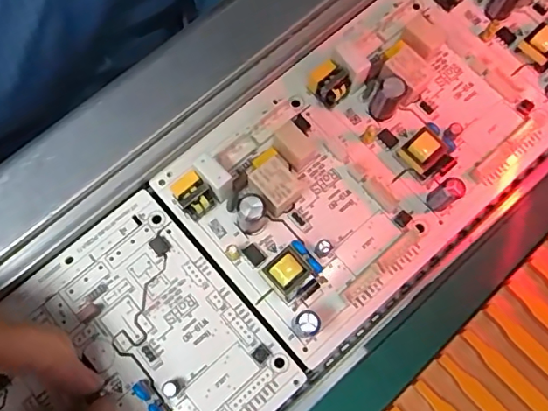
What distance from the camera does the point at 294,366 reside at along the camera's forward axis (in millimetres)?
214

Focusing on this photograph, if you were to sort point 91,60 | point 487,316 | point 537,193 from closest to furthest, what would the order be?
point 487,316
point 537,193
point 91,60

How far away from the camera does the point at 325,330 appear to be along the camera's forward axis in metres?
0.218

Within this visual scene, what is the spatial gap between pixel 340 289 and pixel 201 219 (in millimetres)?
70

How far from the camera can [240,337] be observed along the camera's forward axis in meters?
0.216

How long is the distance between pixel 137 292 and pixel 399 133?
0.143m

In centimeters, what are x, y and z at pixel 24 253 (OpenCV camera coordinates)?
(-10.8, 2.1, 21.4)

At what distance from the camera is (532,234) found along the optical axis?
217 millimetres

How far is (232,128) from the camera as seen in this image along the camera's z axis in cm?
24.1

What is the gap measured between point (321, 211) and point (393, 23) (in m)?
0.105

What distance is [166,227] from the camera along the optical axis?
22.8cm

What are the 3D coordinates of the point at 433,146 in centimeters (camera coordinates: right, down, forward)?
(7.2, -2.7, 22.9)

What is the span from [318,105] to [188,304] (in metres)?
0.113

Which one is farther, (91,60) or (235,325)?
(91,60)

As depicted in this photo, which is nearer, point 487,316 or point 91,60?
point 487,316

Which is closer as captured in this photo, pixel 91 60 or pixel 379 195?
pixel 379 195

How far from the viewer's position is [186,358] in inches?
8.37

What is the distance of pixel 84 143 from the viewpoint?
0.740 feet

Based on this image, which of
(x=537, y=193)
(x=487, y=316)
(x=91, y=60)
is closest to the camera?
(x=487, y=316)

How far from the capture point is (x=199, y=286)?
0.221m

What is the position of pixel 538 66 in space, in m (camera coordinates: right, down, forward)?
(0.131, -0.069, 0.253)

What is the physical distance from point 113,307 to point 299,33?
6.27 inches

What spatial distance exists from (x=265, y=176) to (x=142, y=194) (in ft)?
0.194
